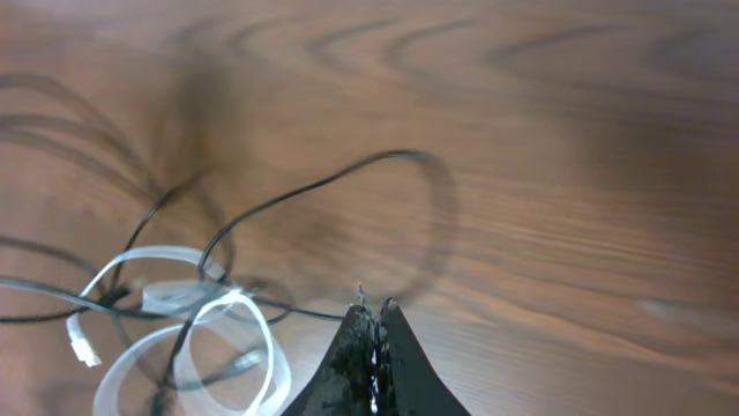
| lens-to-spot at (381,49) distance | 15.8 inches |
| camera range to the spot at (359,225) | 14.5 inches |
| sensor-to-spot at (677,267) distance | 11.3 inches |
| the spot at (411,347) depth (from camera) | 3.0 inches |
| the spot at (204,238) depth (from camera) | 16.5 inches |
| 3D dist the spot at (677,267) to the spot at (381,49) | 13.0 inches |
